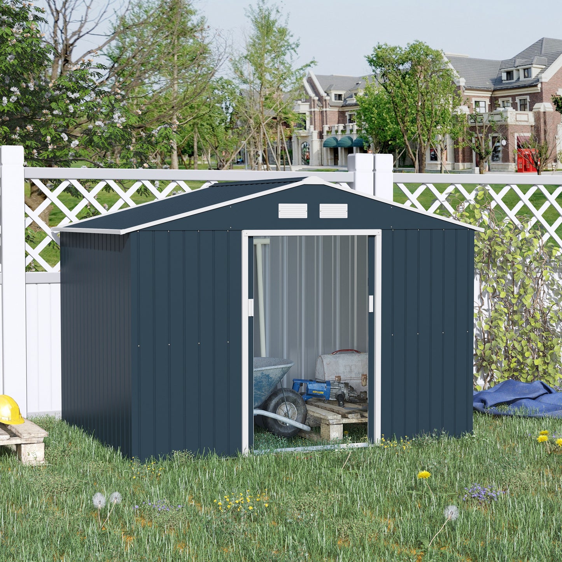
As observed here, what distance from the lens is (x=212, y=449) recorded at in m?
5.00

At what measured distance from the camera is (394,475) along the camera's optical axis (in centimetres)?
461

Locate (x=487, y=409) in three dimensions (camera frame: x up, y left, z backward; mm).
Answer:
(-1013, -1628, -6414)

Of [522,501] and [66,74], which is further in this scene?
[66,74]

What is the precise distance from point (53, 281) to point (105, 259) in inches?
42.5

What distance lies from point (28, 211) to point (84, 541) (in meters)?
3.10

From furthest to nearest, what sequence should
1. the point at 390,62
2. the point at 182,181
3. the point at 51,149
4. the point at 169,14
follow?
the point at 390,62
the point at 169,14
the point at 51,149
the point at 182,181

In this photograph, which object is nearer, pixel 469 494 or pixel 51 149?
pixel 469 494

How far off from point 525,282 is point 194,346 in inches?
138

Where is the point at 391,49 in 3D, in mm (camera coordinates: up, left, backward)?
(10373, -4943, -36469)

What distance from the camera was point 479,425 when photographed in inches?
238

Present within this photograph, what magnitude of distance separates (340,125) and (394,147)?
11829mm

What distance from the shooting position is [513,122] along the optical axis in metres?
42.3

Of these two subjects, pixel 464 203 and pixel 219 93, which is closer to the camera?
pixel 464 203

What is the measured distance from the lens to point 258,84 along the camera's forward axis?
29.3 metres

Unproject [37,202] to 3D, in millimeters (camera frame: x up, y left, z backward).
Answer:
(1212, 3733, -12516)

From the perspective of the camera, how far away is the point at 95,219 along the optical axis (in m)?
5.79

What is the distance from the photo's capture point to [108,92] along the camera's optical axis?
38.4ft

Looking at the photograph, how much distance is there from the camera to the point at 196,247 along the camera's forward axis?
16.1 feet

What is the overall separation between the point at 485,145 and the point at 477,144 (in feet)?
2.25

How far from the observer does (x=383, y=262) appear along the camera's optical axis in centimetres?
532

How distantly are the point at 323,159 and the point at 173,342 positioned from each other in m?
58.4

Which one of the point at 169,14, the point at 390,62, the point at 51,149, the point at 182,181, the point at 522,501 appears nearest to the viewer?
the point at 522,501
